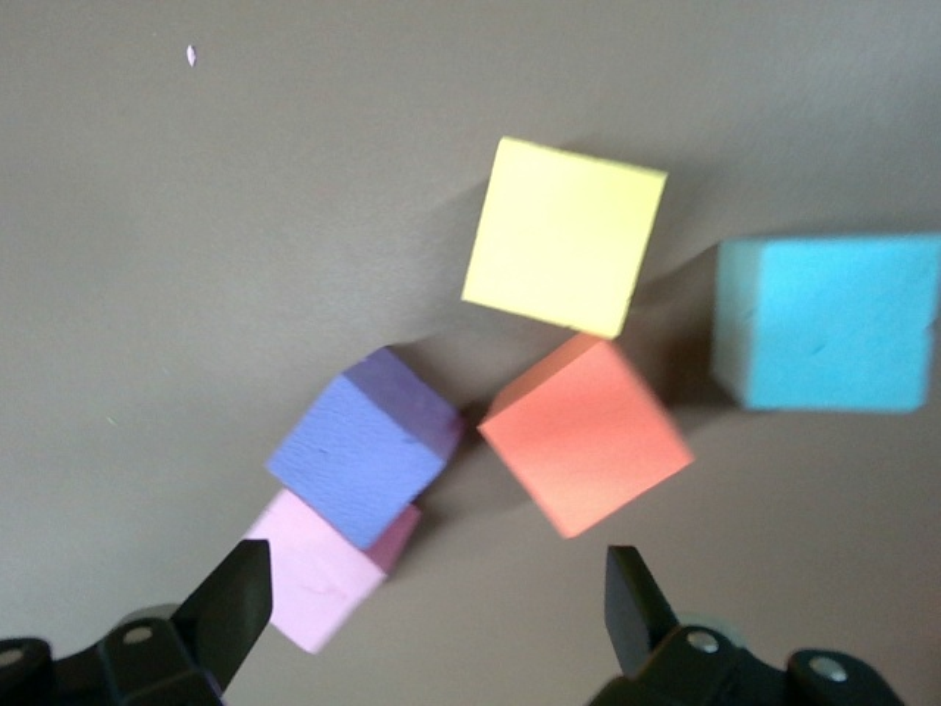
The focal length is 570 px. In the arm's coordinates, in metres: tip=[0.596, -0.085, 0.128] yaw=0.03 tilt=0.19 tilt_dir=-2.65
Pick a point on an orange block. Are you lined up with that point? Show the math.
Orange block: at (580, 427)
Where the gripper would land: (499, 434)
Gap right in the image ~ 0.040 m
Gap up in the image ~ 0.024 m
Image right, in the arm's axes = (cos(yaw), sin(yaw)) = (cos(0.03), sin(0.03)) = (1.000, 0.030)
Image up, in the arm's axes = (-sin(yaw), cos(yaw)) = (-0.030, 1.000)
Move = gap right * image right + gap up * image up = 0.040 * (1.000, 0.030) + 0.024 * (-0.030, 1.000) = (0.039, 0.025) m
New position = tip + move = (0.596, -0.085) + (0.039, 0.025) = (0.635, -0.060) m
Length of the move = sqrt(0.039**2 + 0.025**2) = 0.046 m
Lined up (within 0.02 m)? 0.046 >= 0.02, so no
